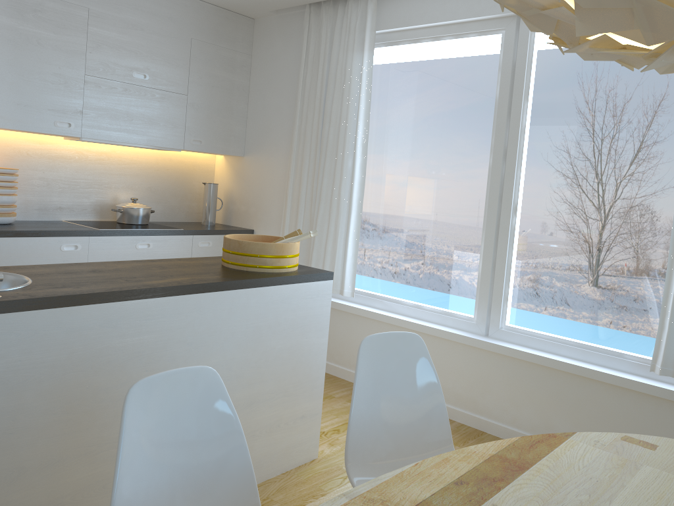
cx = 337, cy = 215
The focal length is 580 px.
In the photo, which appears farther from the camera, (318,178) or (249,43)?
(249,43)

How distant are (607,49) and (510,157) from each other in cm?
269

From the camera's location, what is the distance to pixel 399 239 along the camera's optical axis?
400cm

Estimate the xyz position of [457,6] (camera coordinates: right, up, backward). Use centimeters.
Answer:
(75, 130, -363)

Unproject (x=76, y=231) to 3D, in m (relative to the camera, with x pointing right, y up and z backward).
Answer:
(-1.67, -0.10, -3.73)

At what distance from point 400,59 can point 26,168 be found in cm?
269

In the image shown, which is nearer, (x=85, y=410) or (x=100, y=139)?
(x=85, y=410)

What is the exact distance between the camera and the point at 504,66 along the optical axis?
348cm

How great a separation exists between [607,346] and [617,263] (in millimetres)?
449

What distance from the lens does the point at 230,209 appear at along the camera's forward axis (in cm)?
505

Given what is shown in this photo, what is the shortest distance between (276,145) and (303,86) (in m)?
0.55

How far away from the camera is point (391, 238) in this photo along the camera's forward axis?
404 cm

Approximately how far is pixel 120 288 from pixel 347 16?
2.78 meters

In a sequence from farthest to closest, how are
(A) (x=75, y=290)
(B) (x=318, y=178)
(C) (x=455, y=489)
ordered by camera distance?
1. (B) (x=318, y=178)
2. (A) (x=75, y=290)
3. (C) (x=455, y=489)

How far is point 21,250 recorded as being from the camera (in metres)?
3.49

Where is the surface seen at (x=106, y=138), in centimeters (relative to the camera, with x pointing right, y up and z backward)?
(-159, 53, -402)

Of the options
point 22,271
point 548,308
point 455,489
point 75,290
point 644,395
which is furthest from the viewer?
point 548,308

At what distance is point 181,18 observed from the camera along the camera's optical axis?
4.37 meters

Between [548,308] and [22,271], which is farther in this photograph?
[548,308]

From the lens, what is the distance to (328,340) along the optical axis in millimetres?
4286

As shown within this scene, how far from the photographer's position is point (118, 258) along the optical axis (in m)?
3.96

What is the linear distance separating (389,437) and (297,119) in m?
2.94

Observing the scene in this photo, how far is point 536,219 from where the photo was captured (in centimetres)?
337
